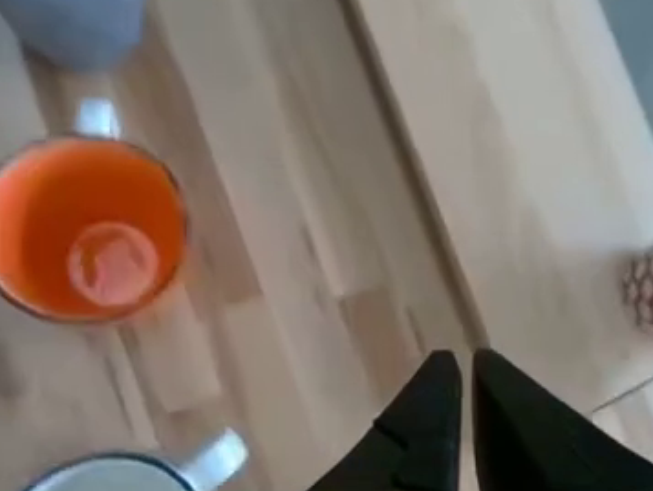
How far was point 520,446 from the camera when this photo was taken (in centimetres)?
6.7

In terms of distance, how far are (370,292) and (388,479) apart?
35.0 centimetres

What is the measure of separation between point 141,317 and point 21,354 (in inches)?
2.59

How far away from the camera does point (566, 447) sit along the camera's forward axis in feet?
0.21

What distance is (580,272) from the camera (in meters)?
0.40

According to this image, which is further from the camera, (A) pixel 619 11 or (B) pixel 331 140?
(A) pixel 619 11

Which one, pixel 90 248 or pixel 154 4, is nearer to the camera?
pixel 90 248

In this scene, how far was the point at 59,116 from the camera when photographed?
1.290ft

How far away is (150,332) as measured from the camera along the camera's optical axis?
14.80 inches

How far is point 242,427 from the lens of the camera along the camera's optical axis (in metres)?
0.37

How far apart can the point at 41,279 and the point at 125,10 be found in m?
0.16

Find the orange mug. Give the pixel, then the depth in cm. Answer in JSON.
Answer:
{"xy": [83, 231], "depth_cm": 33.7}

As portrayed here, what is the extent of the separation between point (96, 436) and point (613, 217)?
369mm

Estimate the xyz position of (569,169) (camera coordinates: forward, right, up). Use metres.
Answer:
(0.411, 0.176, 0.055)

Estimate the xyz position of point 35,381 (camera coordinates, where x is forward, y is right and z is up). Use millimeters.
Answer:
(358, -162, -78)

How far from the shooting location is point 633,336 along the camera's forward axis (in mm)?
392

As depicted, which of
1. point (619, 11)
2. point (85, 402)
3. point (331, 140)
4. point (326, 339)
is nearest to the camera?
point (85, 402)

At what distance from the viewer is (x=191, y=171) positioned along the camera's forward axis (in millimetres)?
403
